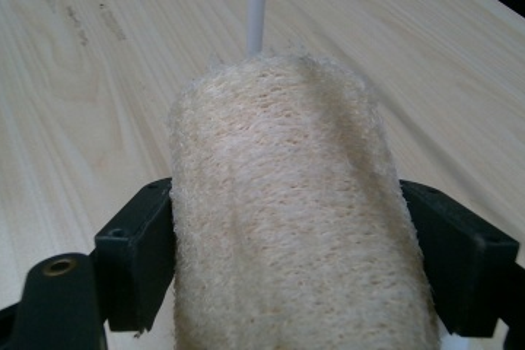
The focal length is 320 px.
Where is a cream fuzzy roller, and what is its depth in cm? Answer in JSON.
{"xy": [301, 277], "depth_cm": 6.1}
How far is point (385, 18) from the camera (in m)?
0.270
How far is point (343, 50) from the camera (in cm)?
24.7
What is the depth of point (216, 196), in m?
0.073
